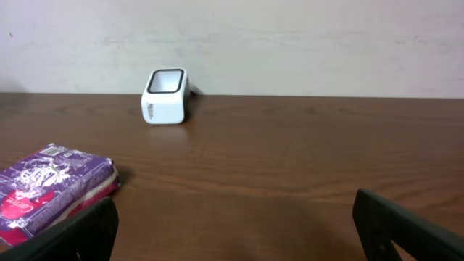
Q: If pixel rows were numbered from the bottom of the photo upward, which of the white scanner or the barcode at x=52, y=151 would sit on a lower-numbered row? Return JSON.
A: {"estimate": "the barcode"}
Q: Suppose the barcode gets flicked horizontally so it crosses the whole picture before leaving. Does it go left or right? Return JSON.
A: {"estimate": "right"}
Q: If a loop walks image rows from top to bottom, which of the purple foil packet at x=54, y=183 or the white scanner does it hit first? Return JSON.
A: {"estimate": "the white scanner"}
Q: In the camera image, which side of the white scanner, left or right, is the one nearer the gripper? Return JSON.
A: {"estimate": "right"}
Q: By the rule that equal-sized things look smaller with distance, which of two equal-sized objects at these positions would seem smallest, the purple foil packet at x=54, y=183 or the white scanner? Return JSON.
A: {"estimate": "the white scanner"}
Q: If this photo were flipped vertically, top to bottom, would the barcode be on the right or left side of the white scanner? Return JSON.
A: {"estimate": "left"}
